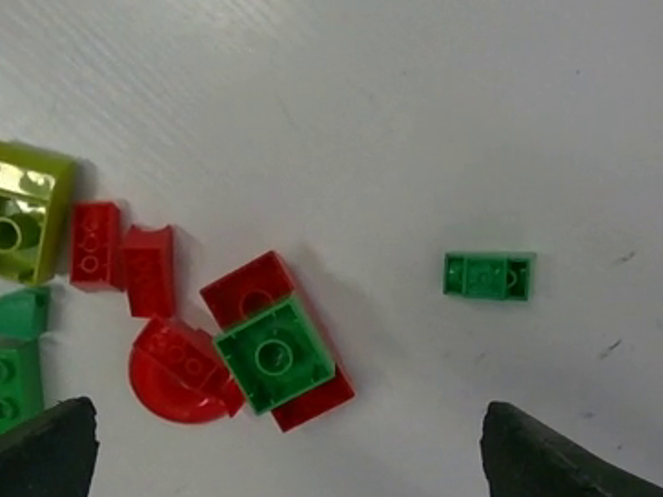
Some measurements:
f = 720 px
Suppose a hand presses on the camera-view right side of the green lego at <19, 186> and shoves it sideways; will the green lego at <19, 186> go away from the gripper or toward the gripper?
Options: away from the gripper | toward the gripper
away from the gripper
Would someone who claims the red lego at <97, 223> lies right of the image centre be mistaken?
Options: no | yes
yes
